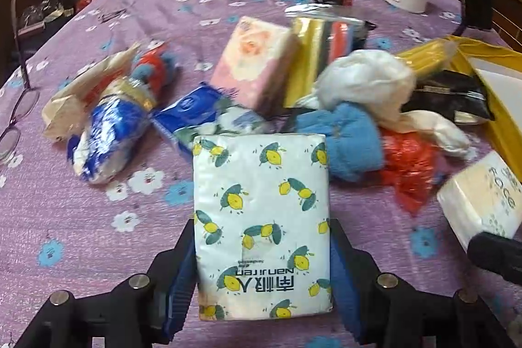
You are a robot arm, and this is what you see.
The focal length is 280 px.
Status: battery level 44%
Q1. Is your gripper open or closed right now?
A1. Partly open, around a packet

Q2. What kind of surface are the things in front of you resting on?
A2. They are on a surface covered with a purple cloth patterned with white and blue flowers.

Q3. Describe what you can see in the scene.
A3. A white packet with a yellow and green lemon print is in the foreground between two black gripper fingers. Behind it is a loose pile of small packets, wrappers and cloth-like items in blue, pink, yellow, red and white. A pair of glasses is at the left edge, and a yellow-edged container is at the right.

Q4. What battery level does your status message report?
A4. 44%

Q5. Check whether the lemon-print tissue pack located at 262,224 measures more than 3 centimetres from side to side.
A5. Yes

